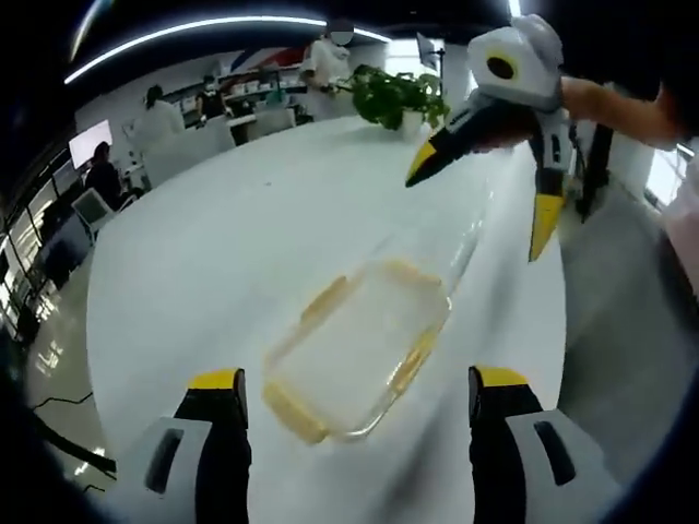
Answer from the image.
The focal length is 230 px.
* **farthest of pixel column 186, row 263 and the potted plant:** potted plant
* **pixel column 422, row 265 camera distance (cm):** 27
